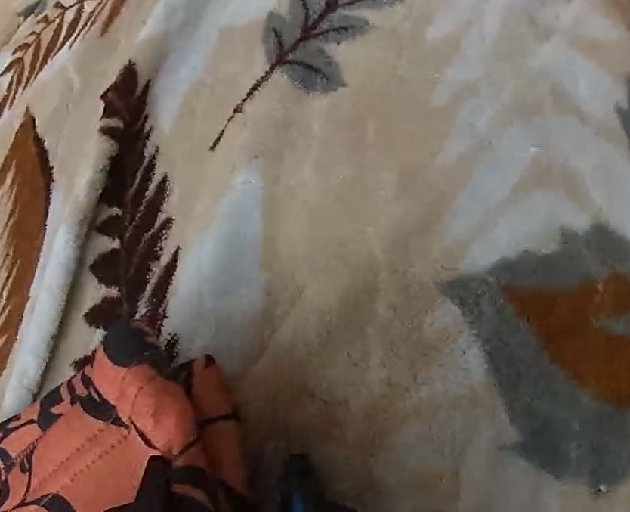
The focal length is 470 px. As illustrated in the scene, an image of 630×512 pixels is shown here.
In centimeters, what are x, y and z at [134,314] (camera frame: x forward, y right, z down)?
(15.6, -6.4, 2.0)

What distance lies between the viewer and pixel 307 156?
14.4cm

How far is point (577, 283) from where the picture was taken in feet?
0.328

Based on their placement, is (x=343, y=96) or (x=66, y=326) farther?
(x=66, y=326)

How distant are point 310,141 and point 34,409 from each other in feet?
0.436

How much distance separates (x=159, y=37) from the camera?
19.2 cm

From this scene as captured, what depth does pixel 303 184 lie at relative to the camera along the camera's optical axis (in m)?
0.141

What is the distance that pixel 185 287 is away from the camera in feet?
0.485

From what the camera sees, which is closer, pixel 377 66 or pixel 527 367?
pixel 527 367

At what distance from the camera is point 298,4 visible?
174 millimetres

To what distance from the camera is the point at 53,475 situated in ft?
0.397

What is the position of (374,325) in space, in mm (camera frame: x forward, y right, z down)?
(116, 15, 17)

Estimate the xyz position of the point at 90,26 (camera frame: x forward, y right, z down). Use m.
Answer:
(0.238, -0.127, -0.149)

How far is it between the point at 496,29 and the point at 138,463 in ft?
0.571

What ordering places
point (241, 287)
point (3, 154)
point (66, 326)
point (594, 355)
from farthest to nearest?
1. point (3, 154)
2. point (66, 326)
3. point (241, 287)
4. point (594, 355)

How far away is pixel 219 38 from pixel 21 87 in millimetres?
183

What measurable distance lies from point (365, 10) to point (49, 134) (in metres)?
0.180

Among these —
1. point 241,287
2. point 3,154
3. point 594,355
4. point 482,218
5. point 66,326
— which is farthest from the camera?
point 3,154

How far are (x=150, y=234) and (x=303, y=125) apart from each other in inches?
2.70

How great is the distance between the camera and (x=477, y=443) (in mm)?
95

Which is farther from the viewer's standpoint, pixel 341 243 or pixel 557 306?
pixel 341 243

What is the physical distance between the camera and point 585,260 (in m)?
0.101

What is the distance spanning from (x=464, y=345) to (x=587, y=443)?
38 mm
